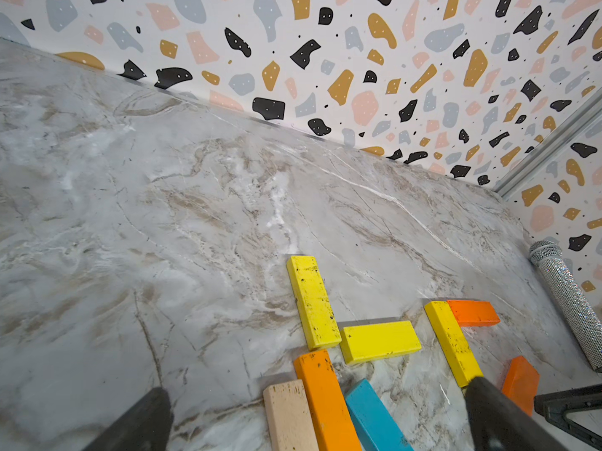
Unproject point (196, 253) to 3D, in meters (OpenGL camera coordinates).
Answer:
(-0.098, -0.025, -0.269)

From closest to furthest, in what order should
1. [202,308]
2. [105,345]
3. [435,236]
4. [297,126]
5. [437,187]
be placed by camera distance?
[105,345] < [202,308] < [435,236] < [297,126] < [437,187]

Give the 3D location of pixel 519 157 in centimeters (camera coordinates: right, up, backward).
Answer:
(54.8, 15.9, -70.6)

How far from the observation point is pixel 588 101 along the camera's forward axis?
2.004ft

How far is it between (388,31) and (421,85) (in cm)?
12.0

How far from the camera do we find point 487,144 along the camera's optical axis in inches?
25.73

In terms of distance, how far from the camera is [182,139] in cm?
35.9

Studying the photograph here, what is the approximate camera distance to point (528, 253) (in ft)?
1.88

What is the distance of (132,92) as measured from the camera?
377 mm

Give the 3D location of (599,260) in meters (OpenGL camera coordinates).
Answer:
(0.621, -0.069, -0.572)

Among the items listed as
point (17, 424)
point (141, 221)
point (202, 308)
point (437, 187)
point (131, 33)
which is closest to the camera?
point (17, 424)

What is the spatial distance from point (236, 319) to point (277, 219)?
13.0 centimetres

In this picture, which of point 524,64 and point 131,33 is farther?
point 524,64

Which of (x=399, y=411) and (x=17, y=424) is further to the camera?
(x=399, y=411)

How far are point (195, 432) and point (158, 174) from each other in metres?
0.23

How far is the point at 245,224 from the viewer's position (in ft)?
1.03

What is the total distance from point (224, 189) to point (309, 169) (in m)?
0.15

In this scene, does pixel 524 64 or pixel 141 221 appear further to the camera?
pixel 524 64

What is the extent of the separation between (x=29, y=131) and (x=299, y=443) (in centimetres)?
35.3

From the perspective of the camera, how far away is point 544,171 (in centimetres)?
68.9

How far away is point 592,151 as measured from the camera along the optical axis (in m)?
0.61

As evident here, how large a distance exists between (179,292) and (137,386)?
0.07m

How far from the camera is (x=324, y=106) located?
510 mm
